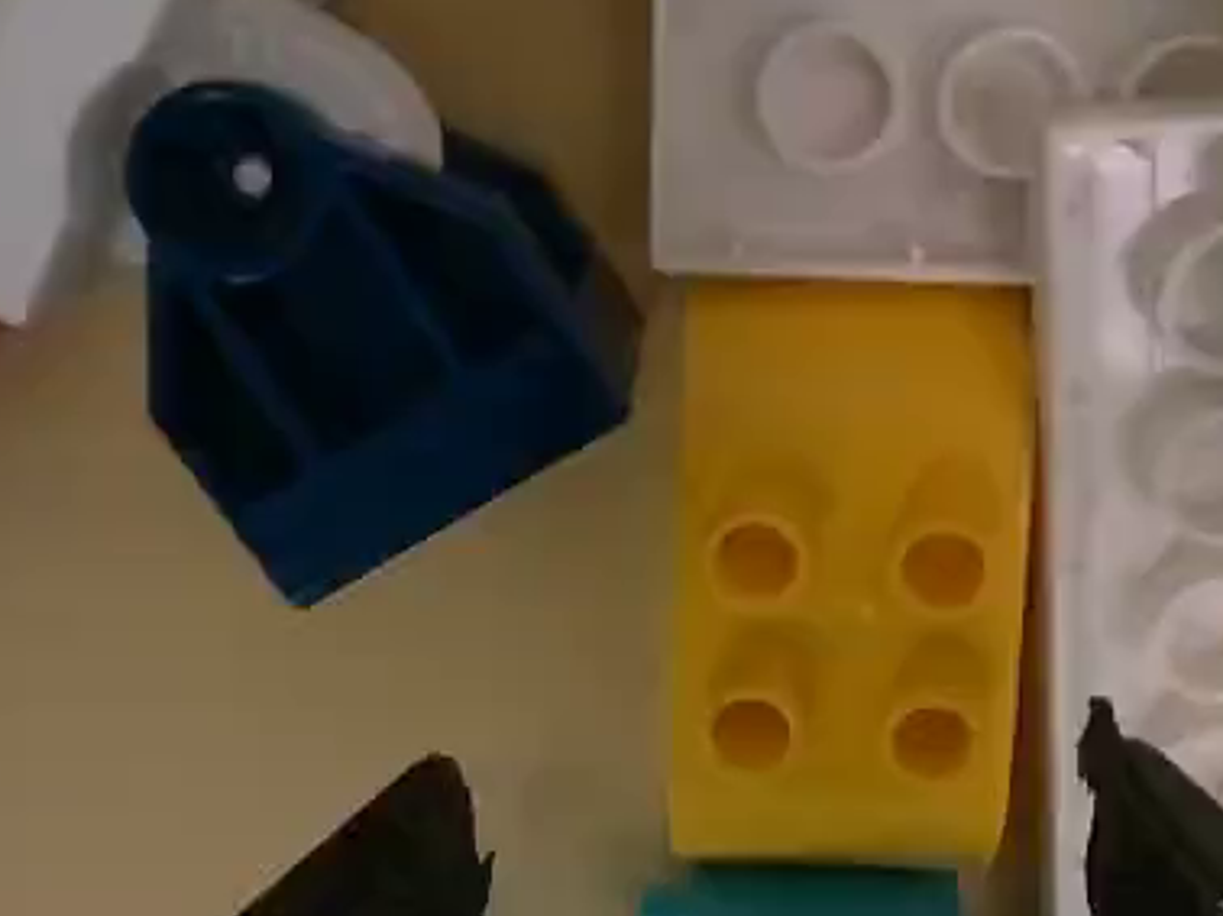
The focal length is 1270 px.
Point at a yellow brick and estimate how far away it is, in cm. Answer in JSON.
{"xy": [852, 577], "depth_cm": 11.4}
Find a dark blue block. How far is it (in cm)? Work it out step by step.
Location: (376, 360)
Opposite edges: (226, 81), (475, 505)
Apparent size = √((475 - 226)² + (505 - 81)²) = 492 px
Physical size ≈ 3.7 cm
Depth = focal length × physical size / apparent size = 1270 × 3.7 / 492 = 9.6 cm
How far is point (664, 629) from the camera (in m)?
0.136
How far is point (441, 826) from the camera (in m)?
0.084
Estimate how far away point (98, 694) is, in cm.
14.1
